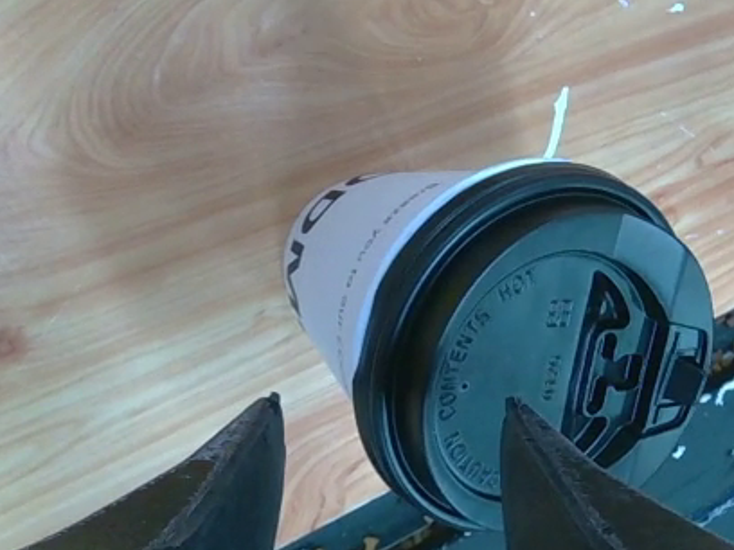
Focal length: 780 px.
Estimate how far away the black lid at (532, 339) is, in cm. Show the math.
Physical size: about 8.3 cm
Edge pixels: (355, 396), (705, 285)
Size in the image = sqrt((705 - 355)^2 + (396 - 285)^2) = 367 px
Distance from the camera = focal length * physical size / size in the image = 780 * 8.3 / 367 = 17.6 cm
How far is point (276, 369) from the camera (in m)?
0.279
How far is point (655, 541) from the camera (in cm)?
8.2
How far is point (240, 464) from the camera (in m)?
0.105
